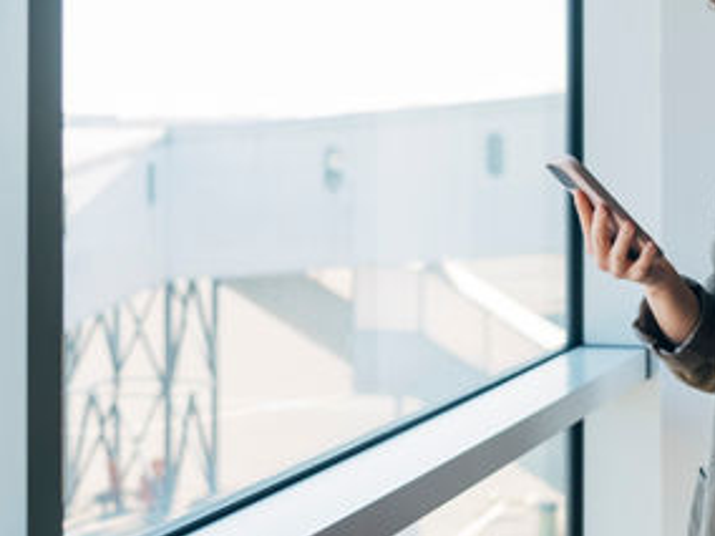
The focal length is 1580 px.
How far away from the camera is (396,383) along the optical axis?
2.44m

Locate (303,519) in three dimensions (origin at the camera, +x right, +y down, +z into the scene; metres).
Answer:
(-0.06, 0.29, 1.81)

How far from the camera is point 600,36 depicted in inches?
125

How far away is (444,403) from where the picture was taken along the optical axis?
262 cm

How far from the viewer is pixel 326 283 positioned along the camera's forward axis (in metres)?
2.20

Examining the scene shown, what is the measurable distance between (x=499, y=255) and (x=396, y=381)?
0.55 metres

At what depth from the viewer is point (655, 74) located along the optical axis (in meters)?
3.12

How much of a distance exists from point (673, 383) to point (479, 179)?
0.63 meters

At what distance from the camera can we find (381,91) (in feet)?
7.75

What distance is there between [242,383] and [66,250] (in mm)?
428

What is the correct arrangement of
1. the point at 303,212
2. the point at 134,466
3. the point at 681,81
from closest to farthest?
the point at 134,466
the point at 303,212
the point at 681,81

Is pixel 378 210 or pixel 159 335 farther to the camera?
pixel 378 210

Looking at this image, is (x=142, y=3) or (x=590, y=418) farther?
(x=590, y=418)

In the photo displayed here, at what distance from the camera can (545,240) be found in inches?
124

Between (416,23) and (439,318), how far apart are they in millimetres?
490

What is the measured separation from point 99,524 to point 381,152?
3.00ft

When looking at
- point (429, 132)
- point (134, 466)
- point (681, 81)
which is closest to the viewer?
point (134, 466)

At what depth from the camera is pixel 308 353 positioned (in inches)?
84.5

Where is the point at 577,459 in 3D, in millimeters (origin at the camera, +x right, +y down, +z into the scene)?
(455, 395, 3237)

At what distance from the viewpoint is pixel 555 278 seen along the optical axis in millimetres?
3205

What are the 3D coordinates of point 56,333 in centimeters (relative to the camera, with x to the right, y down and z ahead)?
(-22, 5, 118)

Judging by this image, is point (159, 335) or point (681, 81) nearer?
point (159, 335)

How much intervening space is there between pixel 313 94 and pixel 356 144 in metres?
0.16
